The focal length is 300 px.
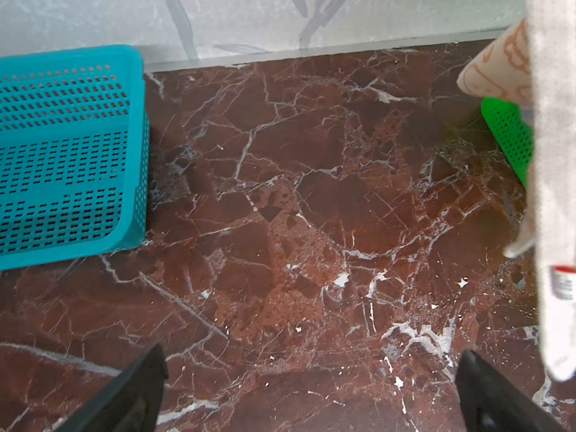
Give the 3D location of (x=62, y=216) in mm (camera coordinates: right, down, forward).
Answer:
(-307, -1, 436)

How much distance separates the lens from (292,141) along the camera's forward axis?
0.46m

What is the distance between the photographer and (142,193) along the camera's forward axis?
0.39 metres

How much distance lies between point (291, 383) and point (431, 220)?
0.27 meters

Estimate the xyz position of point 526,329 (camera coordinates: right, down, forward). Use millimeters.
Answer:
(296, 130, 358)

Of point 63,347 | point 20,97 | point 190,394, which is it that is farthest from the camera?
point 20,97

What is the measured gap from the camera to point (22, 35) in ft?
1.59

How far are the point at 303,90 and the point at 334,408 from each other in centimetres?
42.6

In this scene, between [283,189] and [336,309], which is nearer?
[336,309]

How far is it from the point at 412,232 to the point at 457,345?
0.14 metres

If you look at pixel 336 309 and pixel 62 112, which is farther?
pixel 62 112

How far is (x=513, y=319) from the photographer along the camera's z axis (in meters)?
0.36

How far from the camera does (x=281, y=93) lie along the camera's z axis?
0.49 metres

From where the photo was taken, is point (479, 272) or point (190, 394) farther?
point (479, 272)

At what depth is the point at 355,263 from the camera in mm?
396

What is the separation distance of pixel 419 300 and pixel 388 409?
121mm

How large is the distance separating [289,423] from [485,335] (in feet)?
0.82

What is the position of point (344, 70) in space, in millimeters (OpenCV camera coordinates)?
(99, -239, 505)

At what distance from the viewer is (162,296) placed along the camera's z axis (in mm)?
396

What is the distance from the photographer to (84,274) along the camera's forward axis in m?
0.41

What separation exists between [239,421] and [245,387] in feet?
0.10

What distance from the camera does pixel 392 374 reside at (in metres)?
0.35

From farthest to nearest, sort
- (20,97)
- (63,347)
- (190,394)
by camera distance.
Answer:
(20,97)
(63,347)
(190,394)
